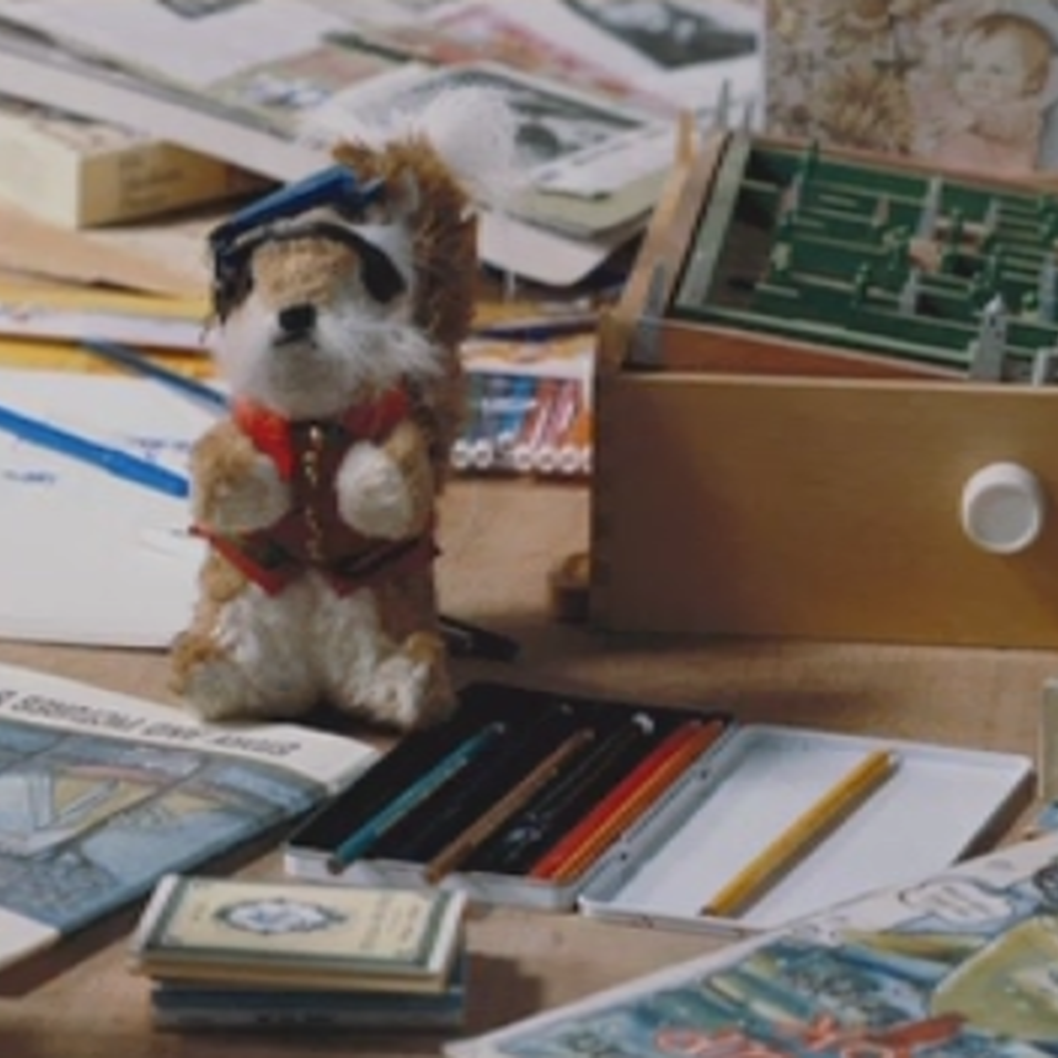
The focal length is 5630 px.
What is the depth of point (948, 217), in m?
2.283
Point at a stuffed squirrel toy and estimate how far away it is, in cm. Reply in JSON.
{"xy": [341, 425], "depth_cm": 193.4}
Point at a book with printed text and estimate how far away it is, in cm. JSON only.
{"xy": [302, 936], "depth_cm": 172.3}
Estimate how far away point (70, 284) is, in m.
2.549
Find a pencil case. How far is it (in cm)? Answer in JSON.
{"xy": [668, 816], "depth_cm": 187.9}
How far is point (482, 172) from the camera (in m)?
1.997
